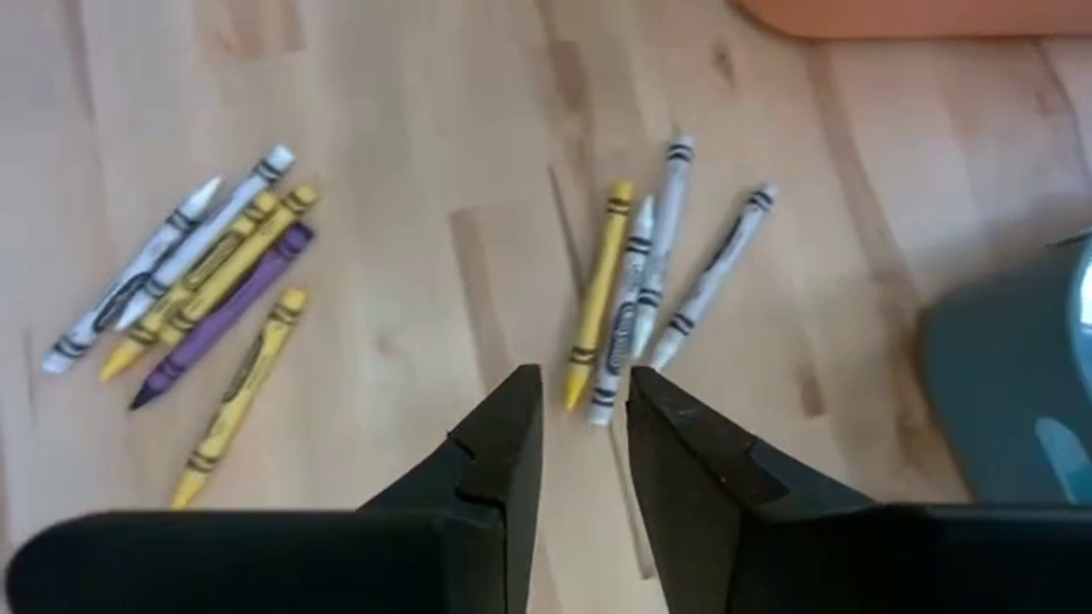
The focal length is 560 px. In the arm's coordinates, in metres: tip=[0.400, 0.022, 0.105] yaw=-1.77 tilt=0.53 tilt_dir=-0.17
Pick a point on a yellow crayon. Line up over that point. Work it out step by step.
Yellow crayon: at (582, 359)
Where the gripper would land: (574, 399)
Error right in the picture ≈ 0.002 m
Error up in the picture ≈ 0.016 m
Picture right, in the arm's axes = (cos(yaw), sin(yaw)) = (cos(-1.77), sin(-1.77)) = (-0.198, -0.980)
Picture up, in the arm's axes = (-sin(yaw), cos(yaw)) = (0.980, -0.198)
Move = error right × picture right + error up × picture up = 0.002 × (-0.198, -0.980) + 0.016 × (0.980, -0.198) = (0.015, -0.005) m
New position = tip + move = (0.400, 0.022) + (0.015, -0.005) = (0.415, 0.017) m
Distance to move = √(0.015² + (-0.005)²) = 0.016 m
Already lined up (within 0.02 m)? 0.016 < 0.02, so yes
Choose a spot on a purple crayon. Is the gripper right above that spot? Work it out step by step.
Purple crayon: at (202, 338)
Where the gripper would land: (574, 399)
Error right in the picture ≈ -0.140 m
Error up in the picture ≈ 0.022 m
Picture right, in the arm's axes = (cos(yaw), sin(yaw)) = (cos(-1.77), sin(-1.77)) = (-0.198, -0.980)
Picture up, in the arm's axes = (-sin(yaw), cos(yaw)) = (0.980, -0.198)
Move = error right × picture right + error up × picture up = -0.140 × (-0.198, -0.980) + 0.022 × (0.980, -0.198) = (0.049, 0.133) m
New position = tip + move = (0.400, 0.022) + (0.049, 0.133) = (0.449, 0.155) m
Distance to move = √(0.049² + 0.133²) = 0.142 m
Lined up (within 0.02 m)? 0.142 ≥ 0.02, so no
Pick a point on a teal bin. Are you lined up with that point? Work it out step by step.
Teal bin: at (1007, 331)
Where the gripper would land: (574, 399)
Error right in the picture ≈ 0.132 m
Error up in the picture ≈ 0.022 m
Picture right, in the arm's axes = (cos(yaw), sin(yaw)) = (cos(-1.77), sin(-1.77)) = (-0.198, -0.980)
Picture up, in the arm's axes = (-sin(yaw), cos(yaw)) = (0.980, -0.198)
Move = error right × picture right + error up × picture up = 0.132 × (-0.198, -0.980) + 0.022 × (0.980, -0.198) = (-0.005, -0.134) m
New position = tip + move = (0.400, 0.022) + (-0.005, -0.134) = (0.395, -0.112) m
Distance to move = √((-0.005)² + (-0.134)²) = 0.134 m
Lined up (within 0.02 m)? 0.134 ≥ 0.02, so no
